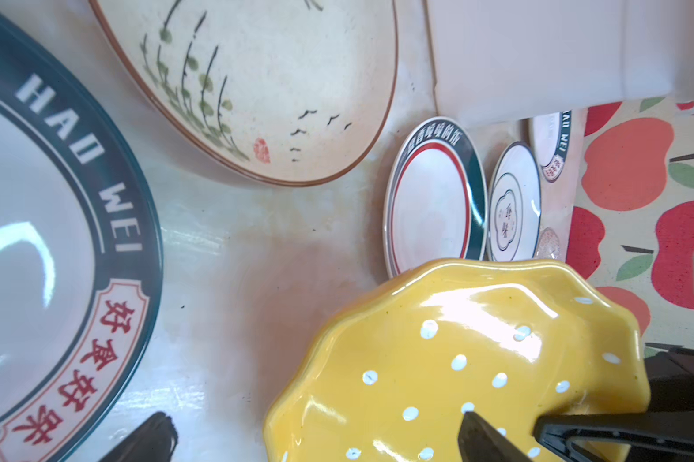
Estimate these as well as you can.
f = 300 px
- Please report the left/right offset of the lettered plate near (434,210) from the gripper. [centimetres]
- 12.8 centimeters right.
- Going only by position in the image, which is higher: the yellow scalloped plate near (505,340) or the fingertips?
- The yellow scalloped plate near (505,340).
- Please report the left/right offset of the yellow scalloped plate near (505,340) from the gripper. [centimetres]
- 9.6 centimeters right.
